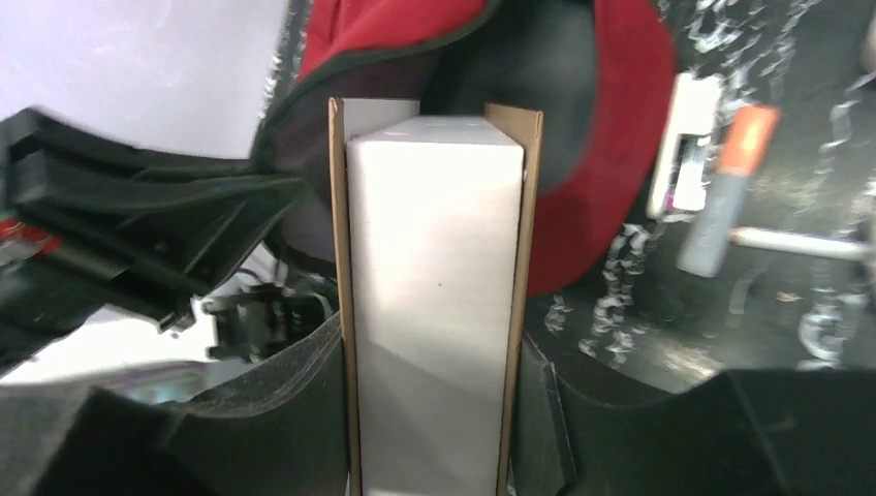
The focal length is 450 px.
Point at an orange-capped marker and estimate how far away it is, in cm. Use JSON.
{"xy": [723, 187], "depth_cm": 30.6}
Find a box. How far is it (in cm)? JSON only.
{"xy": [434, 258], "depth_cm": 10.1}
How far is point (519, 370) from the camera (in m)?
0.11
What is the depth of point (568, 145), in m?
0.36
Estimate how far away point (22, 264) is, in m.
0.17
